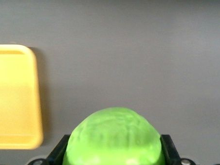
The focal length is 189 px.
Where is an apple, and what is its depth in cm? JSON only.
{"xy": [112, 152], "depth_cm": 10.3}
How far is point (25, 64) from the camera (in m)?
0.465
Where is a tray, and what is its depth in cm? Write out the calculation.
Pixel: (2, 101)
Edges: (6, 45), (6, 149)
Size in the image = 149 - 45 = 104 px
True size ≈ 26.2 cm
Depth = focal length * true size / size in the image = 189 * 26.2 / 104 = 47.6 cm
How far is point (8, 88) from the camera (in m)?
0.475
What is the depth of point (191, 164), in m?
0.108
